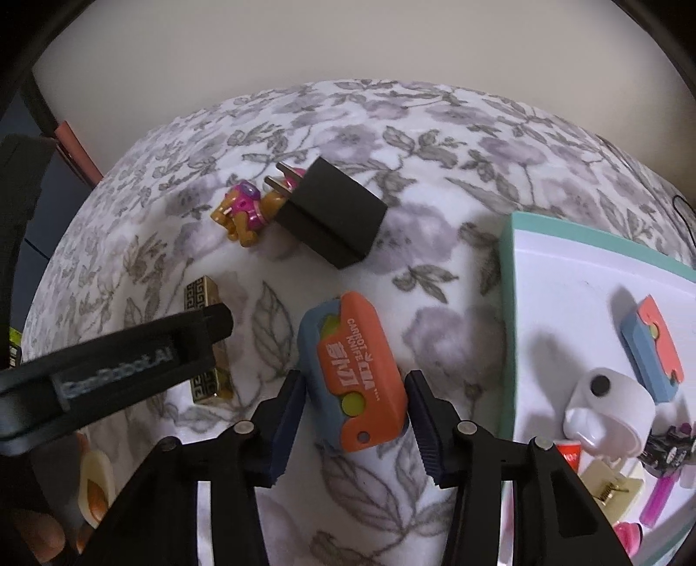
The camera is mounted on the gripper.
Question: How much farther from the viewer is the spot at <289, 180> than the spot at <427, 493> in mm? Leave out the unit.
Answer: 48

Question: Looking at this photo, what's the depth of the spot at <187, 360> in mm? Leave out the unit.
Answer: 71

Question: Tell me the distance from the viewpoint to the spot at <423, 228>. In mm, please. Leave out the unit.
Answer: 156

